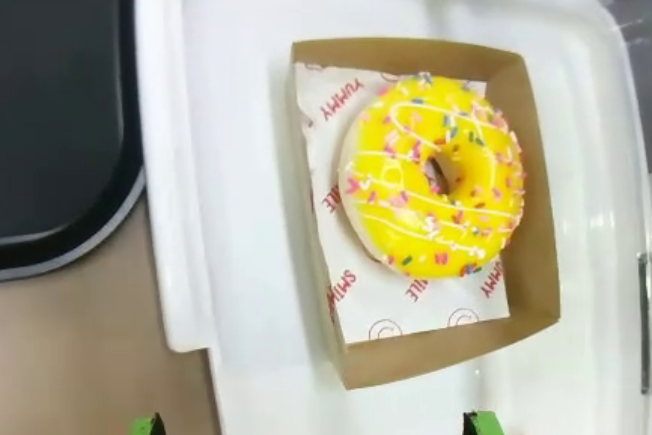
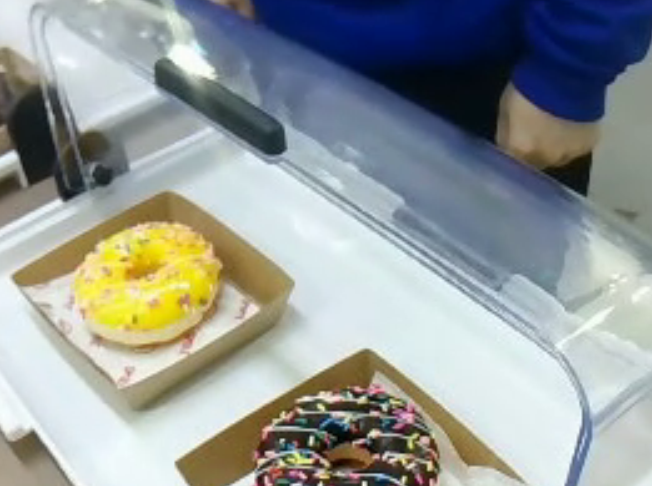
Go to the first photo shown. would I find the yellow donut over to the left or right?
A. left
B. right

B. right

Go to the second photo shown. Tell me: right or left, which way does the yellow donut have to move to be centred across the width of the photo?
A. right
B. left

A. right

